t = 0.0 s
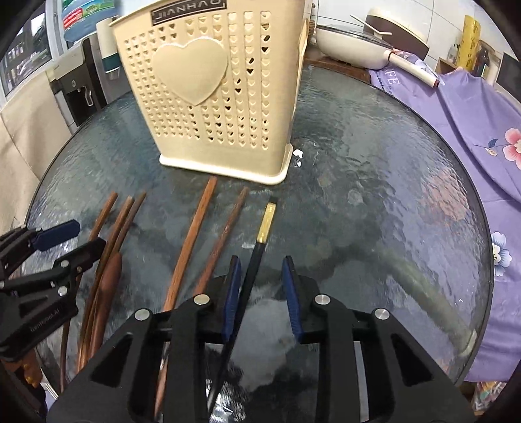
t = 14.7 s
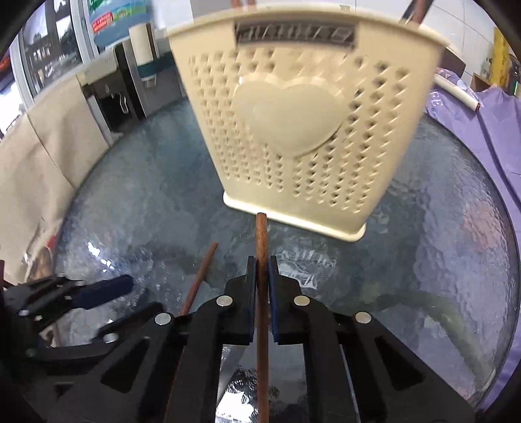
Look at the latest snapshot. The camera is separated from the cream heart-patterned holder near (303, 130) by 9.7cm.
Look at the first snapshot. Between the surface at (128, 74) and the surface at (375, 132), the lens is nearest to the surface at (128, 74).
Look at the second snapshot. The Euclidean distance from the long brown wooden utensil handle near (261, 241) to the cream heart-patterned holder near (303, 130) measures 7.3cm.
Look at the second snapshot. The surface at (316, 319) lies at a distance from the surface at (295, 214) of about 10.4cm.
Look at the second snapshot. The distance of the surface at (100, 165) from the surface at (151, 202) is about 21.7cm.
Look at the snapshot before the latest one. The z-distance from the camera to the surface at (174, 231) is 14.8cm.
